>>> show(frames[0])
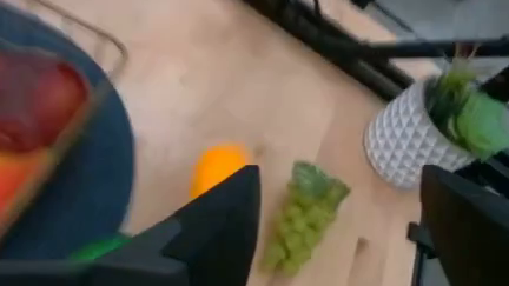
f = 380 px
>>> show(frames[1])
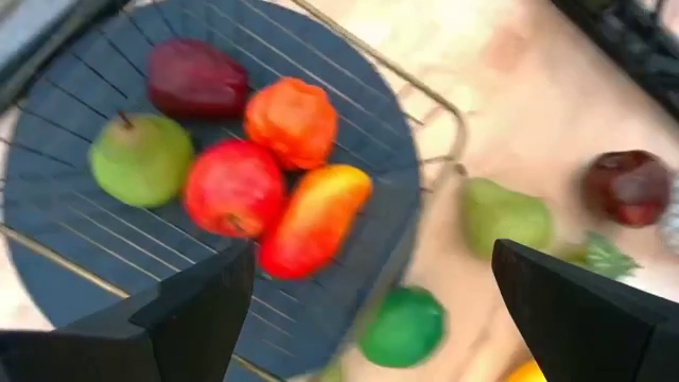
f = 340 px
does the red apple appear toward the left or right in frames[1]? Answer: left
